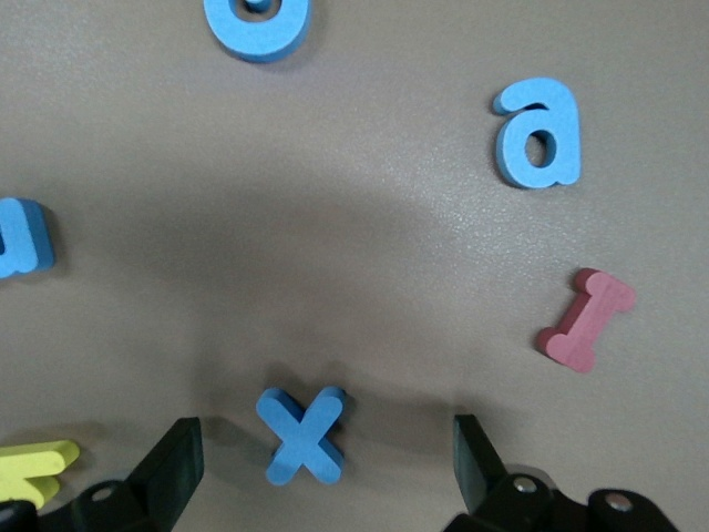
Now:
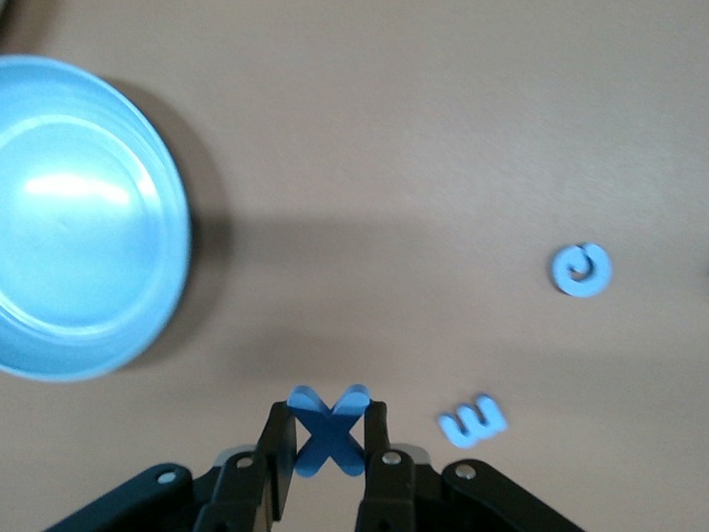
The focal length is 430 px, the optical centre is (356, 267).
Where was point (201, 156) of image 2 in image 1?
out of view
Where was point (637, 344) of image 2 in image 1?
[329, 194]
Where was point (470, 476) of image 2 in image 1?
on the gripper
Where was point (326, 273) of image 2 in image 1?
out of view
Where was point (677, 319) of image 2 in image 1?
[410, 170]
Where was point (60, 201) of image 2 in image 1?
out of view
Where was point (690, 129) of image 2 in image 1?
out of view
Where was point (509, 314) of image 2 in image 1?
[114, 58]
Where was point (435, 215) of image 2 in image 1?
out of view
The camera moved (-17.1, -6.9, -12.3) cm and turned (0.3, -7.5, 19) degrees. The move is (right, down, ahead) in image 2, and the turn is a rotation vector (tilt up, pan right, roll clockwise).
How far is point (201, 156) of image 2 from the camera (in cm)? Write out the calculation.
Same point in image 1: out of view, so can't triangulate
Depth by eye ~ 27.4 cm
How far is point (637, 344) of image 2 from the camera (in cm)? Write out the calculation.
Same point in image 1: (329, 194)
Lens distortion: small
Corrected for the turn = (329, 194) rotated by (-0.3, 7.5, -19) degrees = (362, 200)
Shift in x = 362 - 637 = -275 px
Pixels from centre = 362 - 356 = 6 px
Depth = (focal length * move right - pixels from centre * move ahead) / shift = (430 * (-17.1) - 6 * (-12.3)) / (-275) = (-7353 - (-73.8)) / (-275) = -7279.2 / (-275) = 26.5 cm
